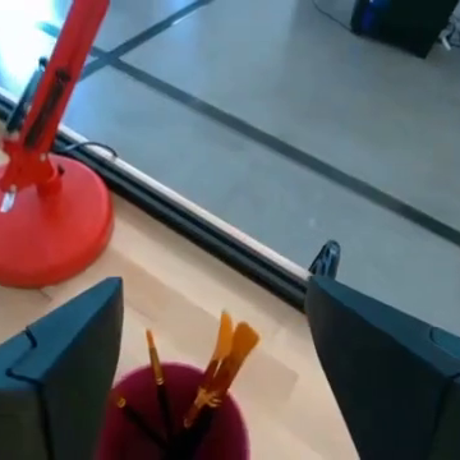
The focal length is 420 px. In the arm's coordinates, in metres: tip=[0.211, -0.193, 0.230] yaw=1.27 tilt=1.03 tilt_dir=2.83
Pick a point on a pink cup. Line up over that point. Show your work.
Pink cup: at (168, 415)
Going straight down, the gripper lands at: (201, 411)
Gap right in the picture ~ -0.016 m
Gap up in the picture ~ 0.001 m
Picture right, in the arm's axes = (cos(yaw), sin(yaw)) = (cos(1.27), sin(1.27)) = (0.296, 0.955)
Picture up, in the arm's axes = (-sin(yaw), cos(yaw)) = (-0.955, 0.296)
Move = gap right * picture right + gap up * picture up = -0.016 * (0.296, 0.955) + 0.001 * (-0.955, 0.296) = (-0.006, -0.015) m
Goal = tip + move = (0.211, -0.193) + (-0.006, -0.015) = (0.205, -0.208) m
Distance to move = sqrt((-0.006)**2 + (-0.015)**2) = 0.016 m
Lined up before moving (within 0.02 m)? 0.016 < 0.02, so yes
